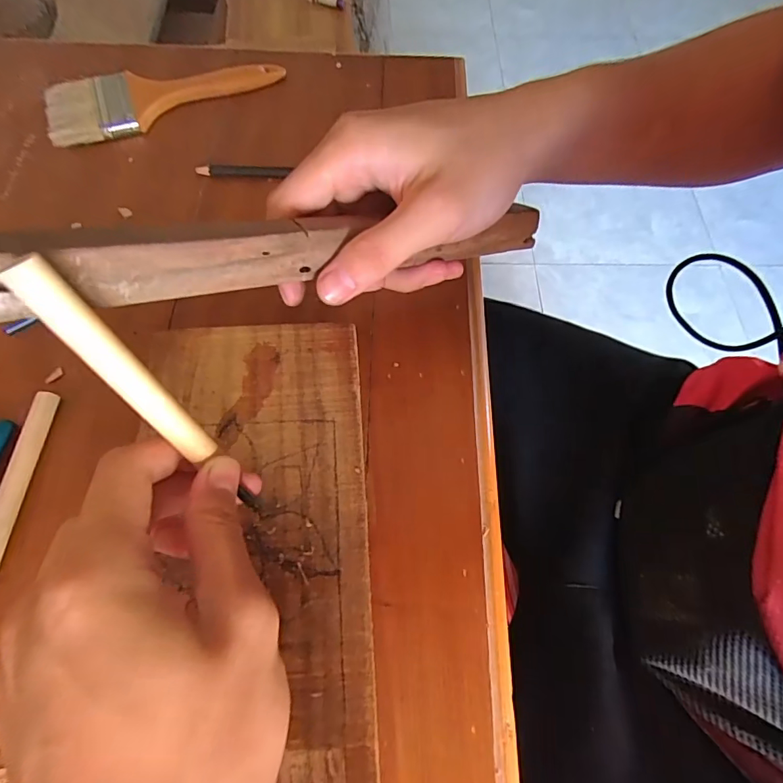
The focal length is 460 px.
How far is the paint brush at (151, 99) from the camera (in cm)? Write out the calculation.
Edge pixels: (46, 114), (286, 75)
True span across the view ≈ 20.7 cm
Span in the image = √((286 − 46)² + (114 − 75)²) = 243 px
Distance = focal length × true span ÷ span in the image = 460 × 20.7 ÷ 243 = 39.2 cm
